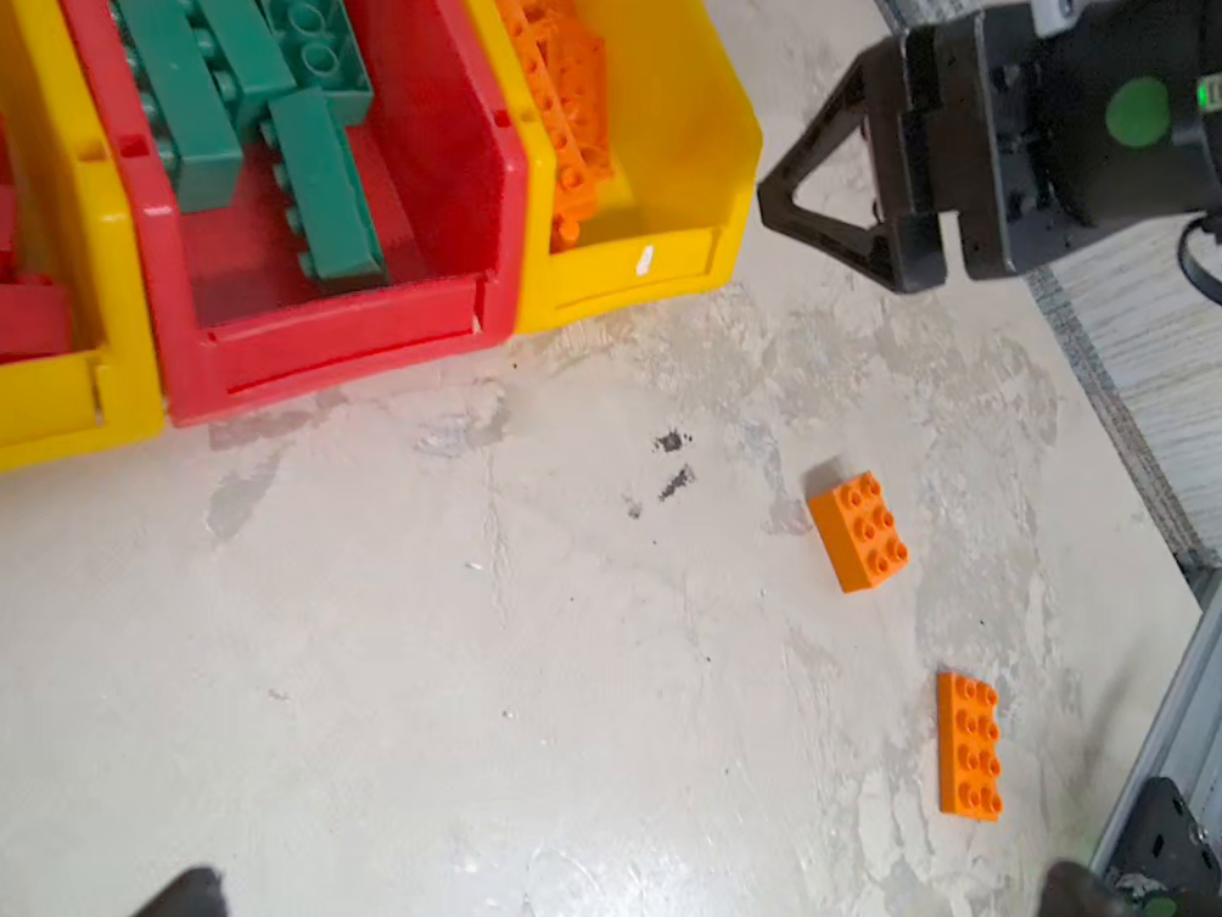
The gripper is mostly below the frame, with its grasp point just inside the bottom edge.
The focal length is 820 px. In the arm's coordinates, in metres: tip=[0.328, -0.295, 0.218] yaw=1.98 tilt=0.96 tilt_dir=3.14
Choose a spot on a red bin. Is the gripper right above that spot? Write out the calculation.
Red bin: pixel (253, 372)
Spot straight below the gripper: (292, 832)
Gap right in the picture ≈ -0.036 m
Gap up in the picture ≈ 0.123 m
Picture right, in the arm's axes = (cos(yaw), sin(yaw)) = (cos(1.98), sin(1.98)) = (-0.398, 0.917)
Picture up, in the arm's axes = (-sin(yaw), cos(yaw)) = (-0.917, -0.398)
Move = gap right * picture right + gap up * picture up = -0.036 * (-0.398, 0.917) + 0.123 * (-0.917, -0.398) = (-0.098, -0.082) m
New position = tip + move = (0.328, -0.295) + (-0.098, -0.082) = (0.230, -0.377) m
Length of the move = sqrt((-0.098)^2 + (-0.082)^2) = 0.128 m
Lined up (within 0.02 m)? 0.128 >= 0.02, so no
